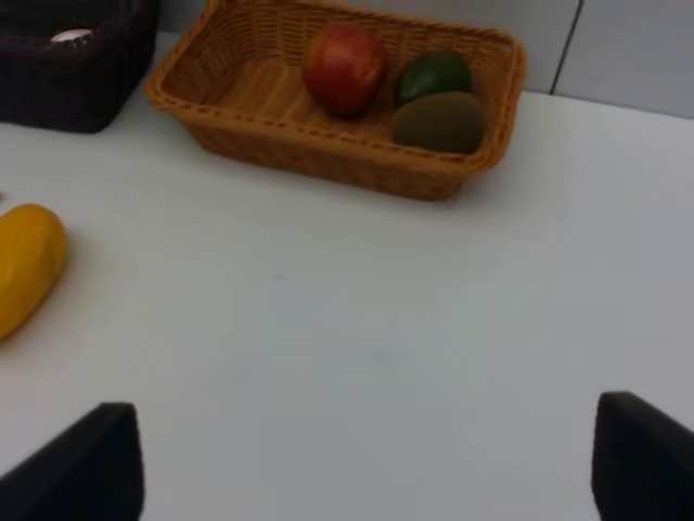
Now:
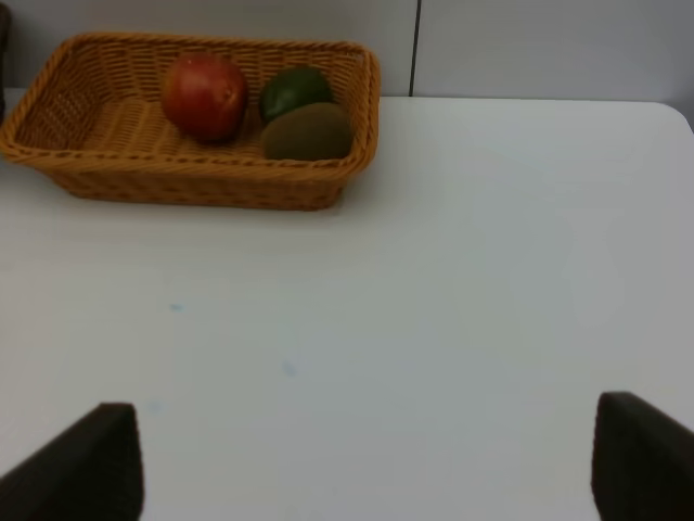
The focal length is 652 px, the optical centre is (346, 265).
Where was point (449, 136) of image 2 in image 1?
[587, 143]
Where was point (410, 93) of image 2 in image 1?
[552, 91]
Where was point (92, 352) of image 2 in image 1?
[199, 302]
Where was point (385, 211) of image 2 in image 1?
[504, 213]
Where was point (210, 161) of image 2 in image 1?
[340, 137]
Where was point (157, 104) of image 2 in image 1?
[297, 69]
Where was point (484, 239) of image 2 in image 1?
[604, 261]
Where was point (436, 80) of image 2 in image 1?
[585, 82]
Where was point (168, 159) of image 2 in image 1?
[300, 129]
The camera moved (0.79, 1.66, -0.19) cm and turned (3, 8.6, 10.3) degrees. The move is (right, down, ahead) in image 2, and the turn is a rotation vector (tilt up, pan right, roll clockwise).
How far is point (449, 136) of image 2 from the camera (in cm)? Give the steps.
Same point in image 1: (587, 143)
Lens distortion: small
With the camera's turn undone = (587, 143) rotated by (-3, -8.6, -10.3) degrees = (459, 152)
Disparity in y = 152 - 136 = 16 px
Pixels from centre = 152 - 265 = -113 px
Depth = (focal length · move down - pixels from centre · move ahead) / disparity = (652 · 1.66 - (-113) · (-0.19)) / 16 = (1082.32 - 21.47) / 16 = 1060.85 / 16 = 66.3 cm
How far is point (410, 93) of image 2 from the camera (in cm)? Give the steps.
Same point in image 1: (552, 91)
Lens distortion: small
With the camera's turn undone = (552, 91) rotated by (-3, -8.6, -10.3) degrees = (418, 108)
Disparity in y = 108 - 93 = 15 px
Pixels from centre = 108 - 265 = -157 px
Depth = (focal length · move down - pixels from centre · move ahead) / disparity = (652 · 1.66 - (-157) · (-0.19)) / 15 = (1082.32 - 29.83) / 15 = 1052.49 / 15 = 70.2 cm
